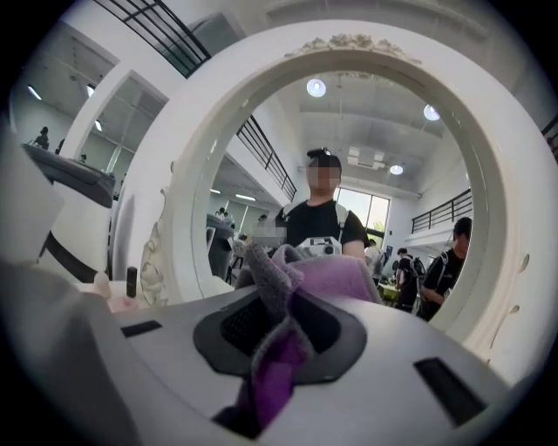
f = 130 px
At what distance from the camera does point x=215, y=115 appear?
Answer:
20.3 cm
At what distance from the camera does point x=231, y=233 appear?
Answer:
91.3 cm
At what distance from the camera does point x=193, y=204 appear?
Answer:
20.9 cm
